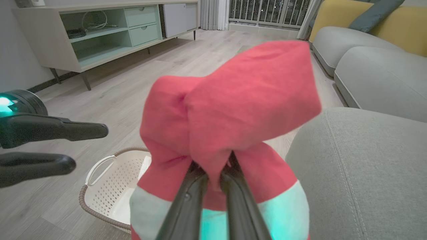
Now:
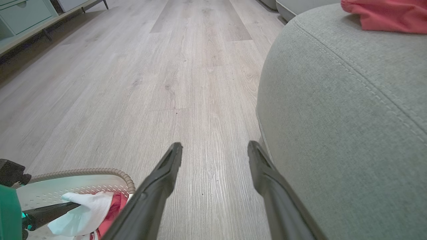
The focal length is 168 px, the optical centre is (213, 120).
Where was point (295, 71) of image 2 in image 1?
[313, 142]
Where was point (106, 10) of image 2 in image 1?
[193, 40]
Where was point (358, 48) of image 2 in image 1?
[344, 142]
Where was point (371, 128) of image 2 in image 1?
[332, 180]
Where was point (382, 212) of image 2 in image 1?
[323, 216]
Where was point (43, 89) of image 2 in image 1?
[139, 89]
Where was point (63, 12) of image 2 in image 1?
[166, 37]
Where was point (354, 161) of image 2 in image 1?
[321, 194]
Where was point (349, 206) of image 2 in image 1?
[313, 215]
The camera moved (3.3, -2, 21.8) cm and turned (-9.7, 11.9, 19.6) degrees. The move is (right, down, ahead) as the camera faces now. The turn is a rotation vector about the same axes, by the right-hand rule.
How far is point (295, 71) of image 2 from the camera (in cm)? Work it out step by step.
Same point in image 1: (313, 142)
Lens distortion: small
With the camera's turn undone = (313, 142) rotated by (9.7, -11.9, -19.6) degrees = (268, 87)
Parallax in x = 268 - 295 = -27 px
Pixels from centre = 268 - 213 = 55 px
Depth = (focal length * move right - pixels from centre * move ahead) / parallax = (168 * 3.3 - 55 * 21.8) / (-27) = (554.4 - 1199) / (-27) = -644.6 / (-27) = 23.9 cm
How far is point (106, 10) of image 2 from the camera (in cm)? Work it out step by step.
Same point in image 1: (193, 40)
Lens distortion: too large to triangulate
Estimated depth: about 215.1 cm
